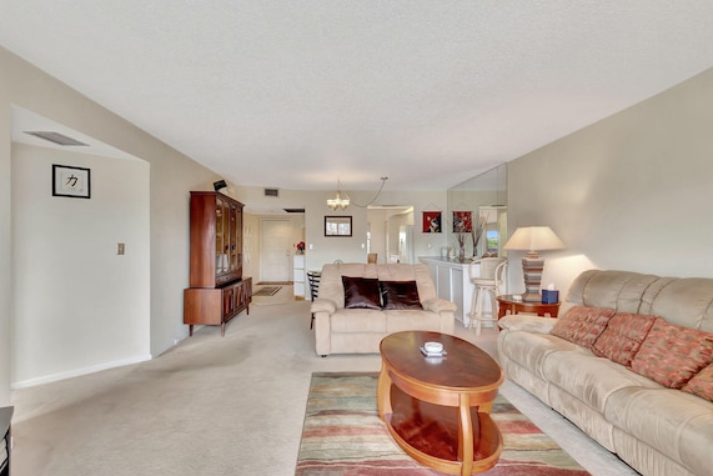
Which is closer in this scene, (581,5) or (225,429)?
(581,5)

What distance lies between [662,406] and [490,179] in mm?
4302

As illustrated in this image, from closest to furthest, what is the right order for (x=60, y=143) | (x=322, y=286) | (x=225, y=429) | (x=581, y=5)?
1. (x=581, y=5)
2. (x=225, y=429)
3. (x=60, y=143)
4. (x=322, y=286)

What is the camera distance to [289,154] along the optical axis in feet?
13.0

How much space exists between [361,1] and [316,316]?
271 centimetres

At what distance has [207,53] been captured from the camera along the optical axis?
188cm

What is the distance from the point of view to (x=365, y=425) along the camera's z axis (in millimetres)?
2054

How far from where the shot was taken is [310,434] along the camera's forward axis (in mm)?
1953

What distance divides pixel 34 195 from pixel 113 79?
4.60 ft

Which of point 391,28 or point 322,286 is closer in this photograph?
point 391,28

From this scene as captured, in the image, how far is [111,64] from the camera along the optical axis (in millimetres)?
1971

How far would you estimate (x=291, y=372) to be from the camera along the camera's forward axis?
9.59 ft

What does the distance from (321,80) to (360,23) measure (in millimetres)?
622

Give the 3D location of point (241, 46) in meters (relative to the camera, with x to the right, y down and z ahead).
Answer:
(-0.69, -1.13, 1.83)

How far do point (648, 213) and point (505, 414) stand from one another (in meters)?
2.02

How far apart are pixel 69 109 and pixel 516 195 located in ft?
15.9

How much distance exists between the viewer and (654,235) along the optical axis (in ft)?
8.54

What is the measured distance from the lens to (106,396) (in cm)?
238

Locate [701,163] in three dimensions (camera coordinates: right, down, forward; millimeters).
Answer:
(2439, -527, 2327)

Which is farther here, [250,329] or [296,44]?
[250,329]

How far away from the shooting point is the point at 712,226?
2.25 m

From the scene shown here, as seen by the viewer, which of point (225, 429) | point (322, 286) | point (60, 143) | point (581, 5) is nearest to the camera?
point (581, 5)

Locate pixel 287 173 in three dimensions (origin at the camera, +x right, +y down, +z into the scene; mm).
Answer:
(-1130, -1044, 5002)
